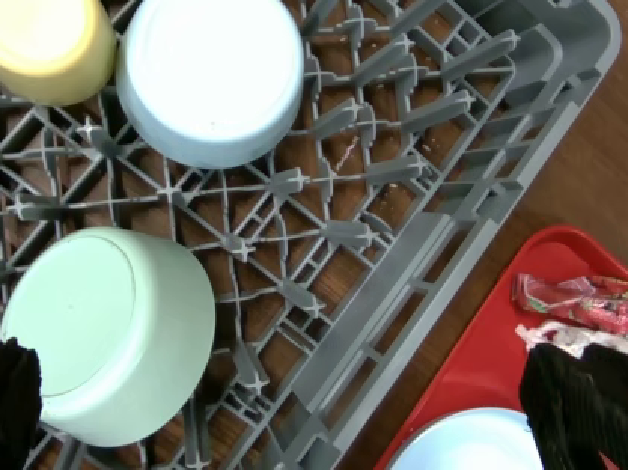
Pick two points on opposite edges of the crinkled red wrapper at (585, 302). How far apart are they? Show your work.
Real span ≈ 4.0 cm
Endpoints: (582, 324), (589, 276)
Span in pixels = sqrt((589 - 582)^2 + (324 - 276)^2) = 49 px
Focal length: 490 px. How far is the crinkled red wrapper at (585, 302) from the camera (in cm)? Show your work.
Depth = focal length * real span / span in pixels = 490 * 4.0 / 49 = 40.0 cm
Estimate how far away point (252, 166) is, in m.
0.353
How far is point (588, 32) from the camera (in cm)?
32.6
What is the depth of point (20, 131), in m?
0.323
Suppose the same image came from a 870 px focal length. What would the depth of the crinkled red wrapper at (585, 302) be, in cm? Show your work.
Depth = focal length * real span / span in pixels = 870 * 4.0 / 49 = 71.0 cm
